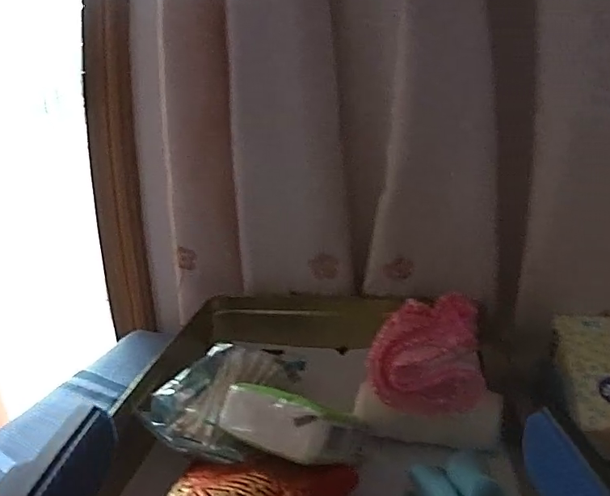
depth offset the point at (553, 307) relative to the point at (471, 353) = 74mm
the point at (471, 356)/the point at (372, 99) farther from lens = The point at (372, 99)
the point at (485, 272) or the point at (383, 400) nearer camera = The point at (383, 400)
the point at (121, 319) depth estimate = 483mm
